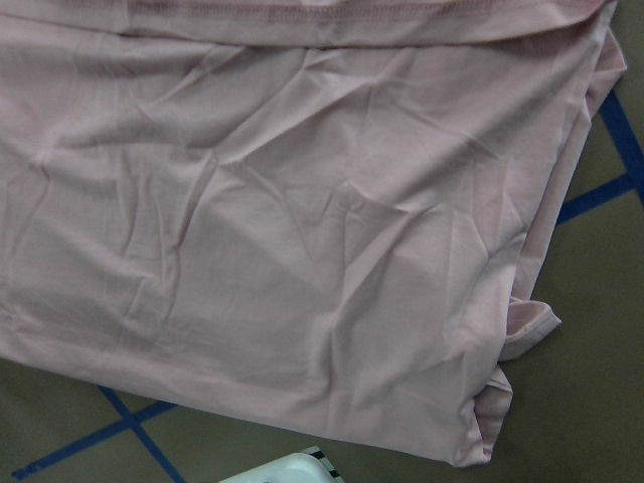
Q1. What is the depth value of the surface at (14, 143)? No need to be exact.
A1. 12 inches

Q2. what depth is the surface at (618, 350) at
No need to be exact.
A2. 11 inches

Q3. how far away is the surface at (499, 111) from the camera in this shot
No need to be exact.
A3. 10 inches

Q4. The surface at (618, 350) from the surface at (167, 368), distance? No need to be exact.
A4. 12 inches

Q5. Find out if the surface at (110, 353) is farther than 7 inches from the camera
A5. yes

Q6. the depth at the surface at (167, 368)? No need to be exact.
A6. 13 inches

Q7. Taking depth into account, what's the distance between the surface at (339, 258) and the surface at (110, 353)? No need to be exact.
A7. 7 inches

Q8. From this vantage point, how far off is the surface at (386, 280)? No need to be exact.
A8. 11 inches

